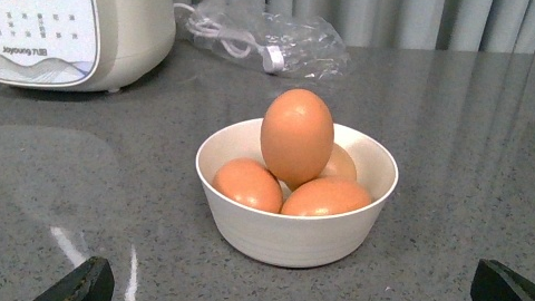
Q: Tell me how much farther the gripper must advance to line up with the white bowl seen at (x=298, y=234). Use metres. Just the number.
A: 0.10
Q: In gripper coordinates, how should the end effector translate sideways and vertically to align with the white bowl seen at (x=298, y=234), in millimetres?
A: 17 to the right, 70 down
